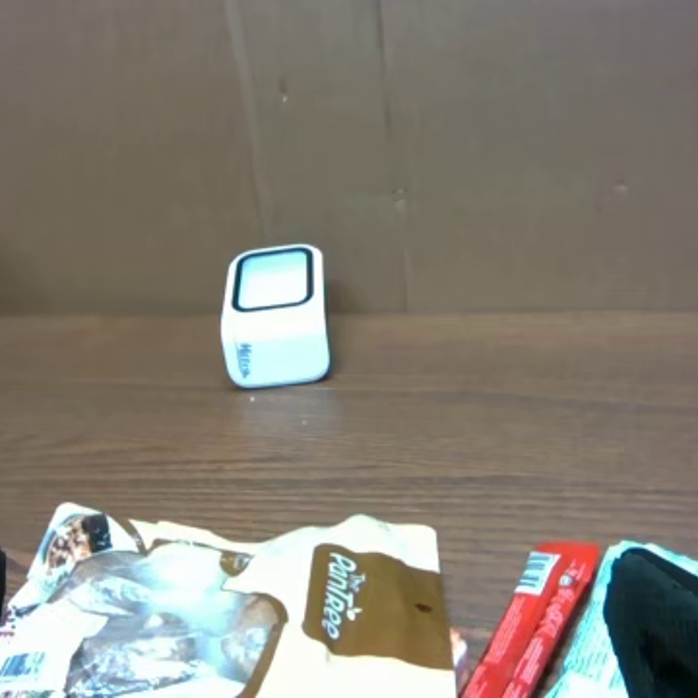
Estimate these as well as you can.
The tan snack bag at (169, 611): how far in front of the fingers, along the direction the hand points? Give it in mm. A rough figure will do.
154 millimeters.
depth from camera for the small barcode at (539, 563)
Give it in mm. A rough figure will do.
315 millimeters.
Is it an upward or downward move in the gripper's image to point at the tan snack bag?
Down.
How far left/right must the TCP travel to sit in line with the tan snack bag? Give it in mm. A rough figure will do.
Left: 69 millimeters.
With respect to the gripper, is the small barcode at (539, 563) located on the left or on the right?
Right.
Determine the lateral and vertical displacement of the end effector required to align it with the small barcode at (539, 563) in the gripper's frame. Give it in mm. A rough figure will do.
Right: 115 millimeters / down: 159 millimeters.
